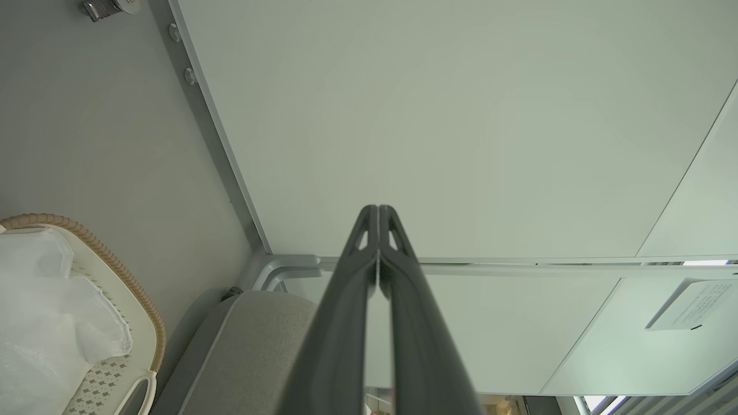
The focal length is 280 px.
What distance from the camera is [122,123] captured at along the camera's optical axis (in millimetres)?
492

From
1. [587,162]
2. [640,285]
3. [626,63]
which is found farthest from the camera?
[640,285]

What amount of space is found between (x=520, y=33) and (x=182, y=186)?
760 millimetres

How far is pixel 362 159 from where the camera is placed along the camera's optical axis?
679 millimetres

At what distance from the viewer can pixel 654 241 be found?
2.303 feet

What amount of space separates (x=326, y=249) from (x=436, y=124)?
1.613 ft

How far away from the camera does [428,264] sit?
84.2 cm

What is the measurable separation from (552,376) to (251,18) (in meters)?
1.532

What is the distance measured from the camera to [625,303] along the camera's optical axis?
0.813 m

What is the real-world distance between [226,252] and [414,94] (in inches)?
25.86

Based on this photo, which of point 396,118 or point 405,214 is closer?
point 396,118

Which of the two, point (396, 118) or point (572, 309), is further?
point (572, 309)

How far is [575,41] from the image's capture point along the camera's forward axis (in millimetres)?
487

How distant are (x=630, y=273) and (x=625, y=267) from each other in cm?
2.5

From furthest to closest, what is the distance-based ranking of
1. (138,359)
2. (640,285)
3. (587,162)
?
(640,285)
(587,162)
(138,359)

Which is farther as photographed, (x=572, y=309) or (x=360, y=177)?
(x=572, y=309)

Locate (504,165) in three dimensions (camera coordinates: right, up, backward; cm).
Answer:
(30.5, 7.2, -63.8)

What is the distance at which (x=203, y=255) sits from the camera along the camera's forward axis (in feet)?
2.295

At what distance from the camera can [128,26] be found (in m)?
0.499

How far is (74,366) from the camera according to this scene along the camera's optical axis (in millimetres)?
365

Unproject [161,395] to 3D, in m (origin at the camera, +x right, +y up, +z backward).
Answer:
(-0.416, -0.398, -0.535)

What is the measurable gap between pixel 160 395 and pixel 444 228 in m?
0.732

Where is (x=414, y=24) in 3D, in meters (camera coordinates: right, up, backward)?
(0.081, 0.316, -0.511)
